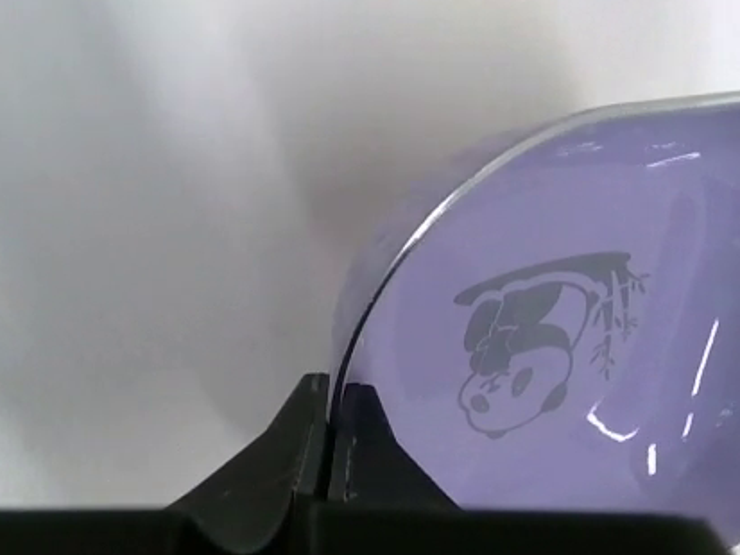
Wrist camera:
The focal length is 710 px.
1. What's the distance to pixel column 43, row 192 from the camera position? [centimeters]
18.7
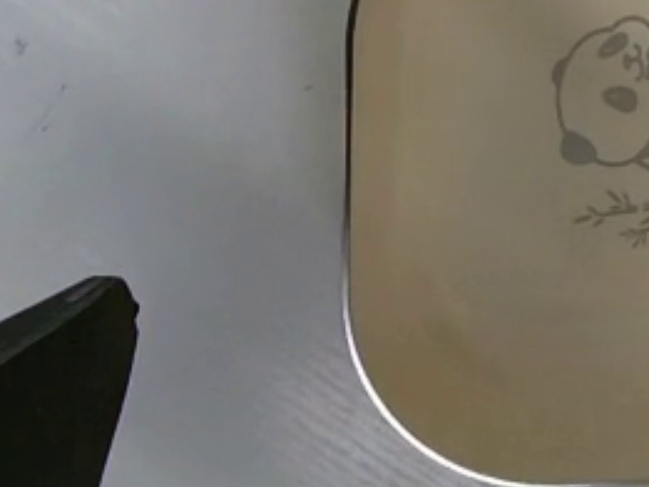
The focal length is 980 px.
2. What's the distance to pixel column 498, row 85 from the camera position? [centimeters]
20.9
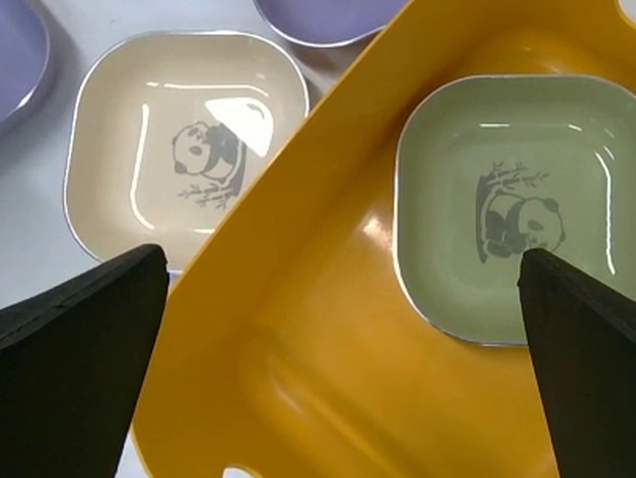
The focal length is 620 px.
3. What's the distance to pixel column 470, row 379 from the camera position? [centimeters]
34.4
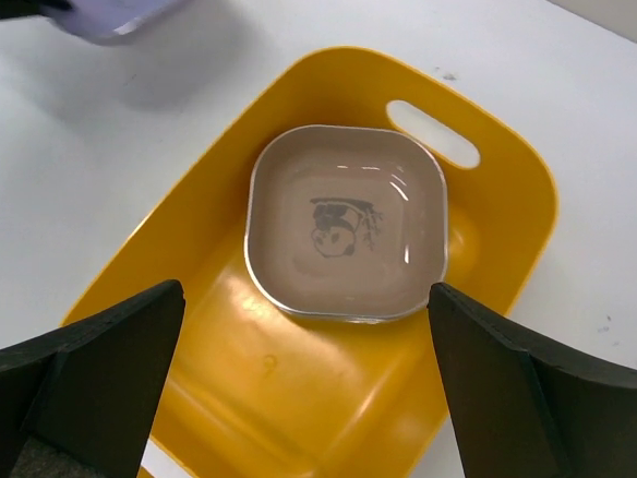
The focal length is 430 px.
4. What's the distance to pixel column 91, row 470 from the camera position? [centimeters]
9.2
